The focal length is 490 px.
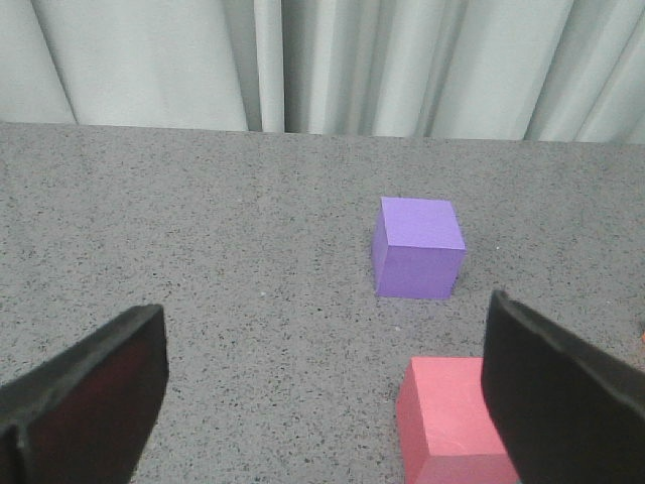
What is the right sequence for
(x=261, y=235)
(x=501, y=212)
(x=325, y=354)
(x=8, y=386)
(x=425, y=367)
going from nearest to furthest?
(x=8, y=386) < (x=425, y=367) < (x=325, y=354) < (x=261, y=235) < (x=501, y=212)

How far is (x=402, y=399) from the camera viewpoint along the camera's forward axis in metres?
0.32

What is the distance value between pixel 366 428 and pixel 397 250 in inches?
5.05

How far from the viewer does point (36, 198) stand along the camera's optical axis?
0.48 metres

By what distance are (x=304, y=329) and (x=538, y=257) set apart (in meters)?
0.24

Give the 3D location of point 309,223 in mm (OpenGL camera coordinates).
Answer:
(-13, -4, -479)

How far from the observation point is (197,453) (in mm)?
309

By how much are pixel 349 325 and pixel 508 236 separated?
0.20 meters

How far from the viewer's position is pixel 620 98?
1.971ft

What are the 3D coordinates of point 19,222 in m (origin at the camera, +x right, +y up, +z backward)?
(-0.275, -0.002, -0.451)

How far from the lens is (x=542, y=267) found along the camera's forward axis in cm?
45.8

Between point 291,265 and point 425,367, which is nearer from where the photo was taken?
point 425,367

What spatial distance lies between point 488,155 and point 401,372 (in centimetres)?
33.3

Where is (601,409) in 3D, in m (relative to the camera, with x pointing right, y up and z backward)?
(0.040, -0.027, -0.072)

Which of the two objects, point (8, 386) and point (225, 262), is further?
point (225, 262)

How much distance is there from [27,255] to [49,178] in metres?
0.11

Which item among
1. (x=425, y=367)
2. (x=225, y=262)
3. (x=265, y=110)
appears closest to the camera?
(x=425, y=367)

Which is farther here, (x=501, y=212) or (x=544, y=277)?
(x=501, y=212)

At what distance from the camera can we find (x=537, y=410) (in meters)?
0.09

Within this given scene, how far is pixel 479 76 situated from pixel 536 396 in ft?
1.83

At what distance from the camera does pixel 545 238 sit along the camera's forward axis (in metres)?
0.49

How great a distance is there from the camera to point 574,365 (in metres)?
0.08

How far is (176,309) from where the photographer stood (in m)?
0.39
